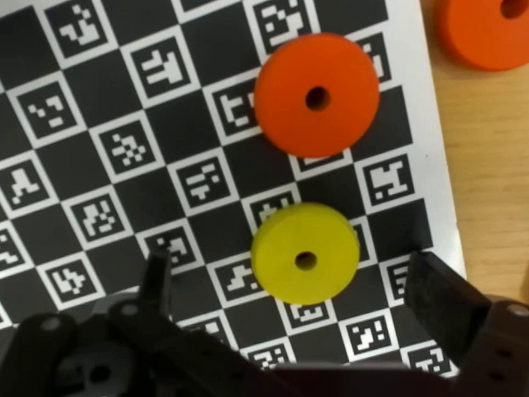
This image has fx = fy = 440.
will need to grip the yellow disc near x=301, y=233, how wide is it
Use cm.
Answer:
3.7
How far off is the checkered board near x=78, y=161 from the desk near x=487, y=142? Use cm.
Answer:
14.0
Looking at this photo, what's the depth of the yellow disc near x=301, y=233? Use cm.
Answer:
14.8
